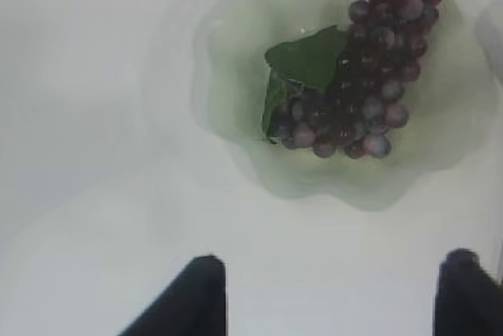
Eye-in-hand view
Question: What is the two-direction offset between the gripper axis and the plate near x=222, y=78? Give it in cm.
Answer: Move 8.0 centimetres to the left and 8.0 centimetres down.

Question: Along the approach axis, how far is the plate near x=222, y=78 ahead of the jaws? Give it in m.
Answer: 0.398 metres from the fingertips.

